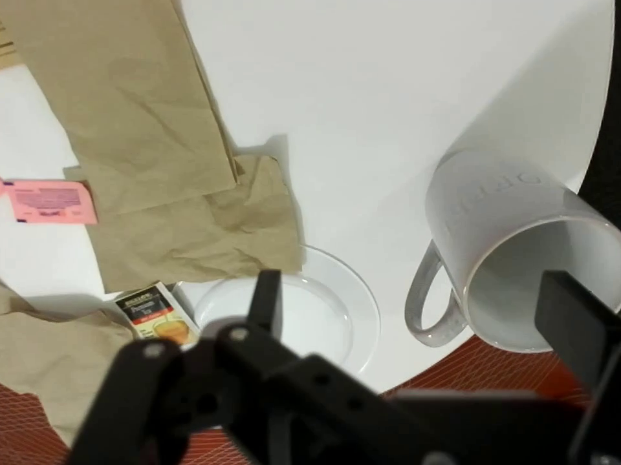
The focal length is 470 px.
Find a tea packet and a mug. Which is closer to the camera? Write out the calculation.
Tea packet: pixel (158, 312), depth ≈ 38.5 cm
Mug: pixel (484, 194), depth ≈ 26.3 cm
Depths: 26.3 < 38.5
Answer: mug
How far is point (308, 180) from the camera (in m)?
0.34
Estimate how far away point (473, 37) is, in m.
0.29
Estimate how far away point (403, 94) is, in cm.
31.0
